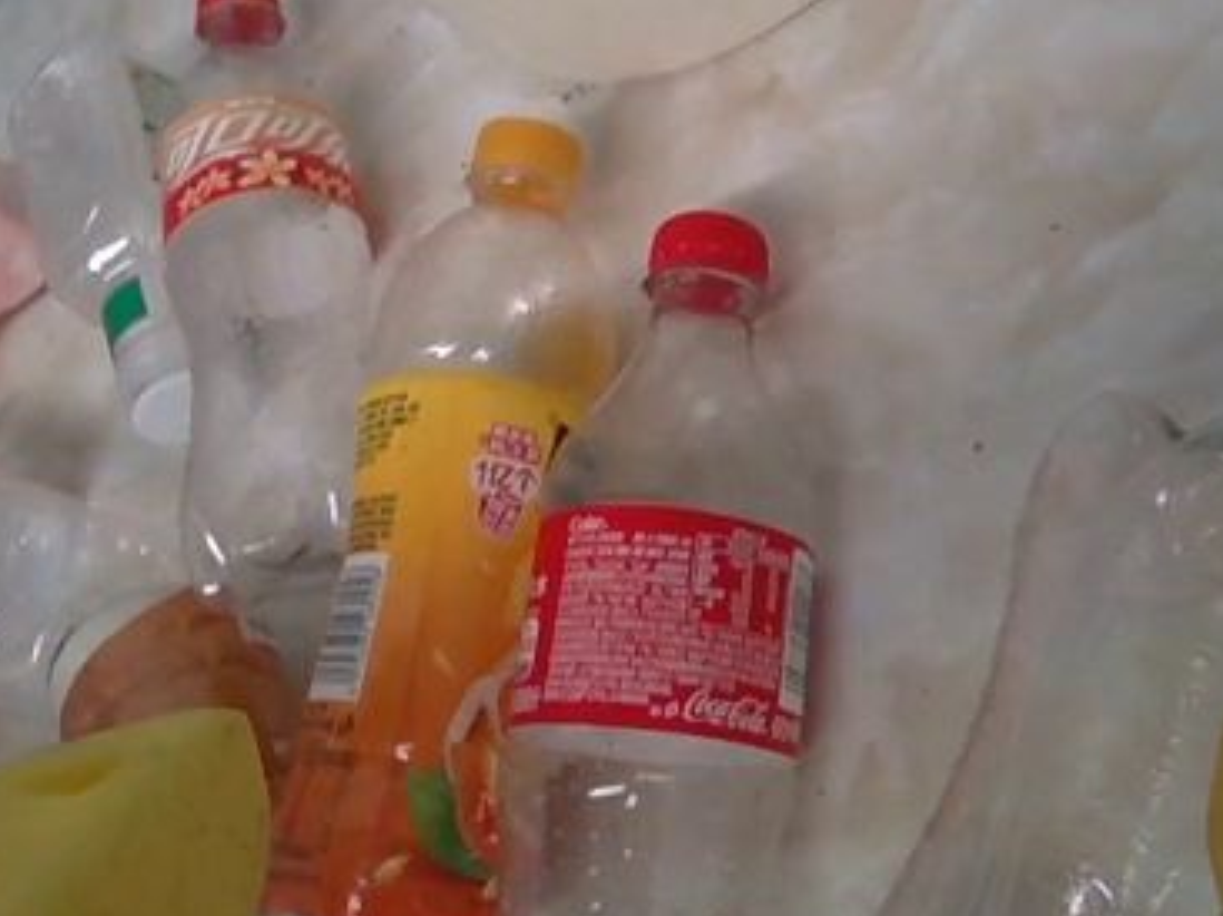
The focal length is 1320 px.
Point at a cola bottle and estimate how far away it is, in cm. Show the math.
Position in the image: (663, 660)
Opposite edges: (525, 627), (807, 664)
Apparent span = sqrt((807 - 525)^2 + (664 - 627)^2) = 284 px
Actual span ≈ 6.0 cm
Depth = focal length * actual span / apparent span = 1320 * 6.0 / 284 = 27.9 cm
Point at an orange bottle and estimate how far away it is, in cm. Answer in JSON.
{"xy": [446, 526], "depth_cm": 30.2}
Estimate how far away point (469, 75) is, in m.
0.452
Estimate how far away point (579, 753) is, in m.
0.264
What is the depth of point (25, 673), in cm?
37.9
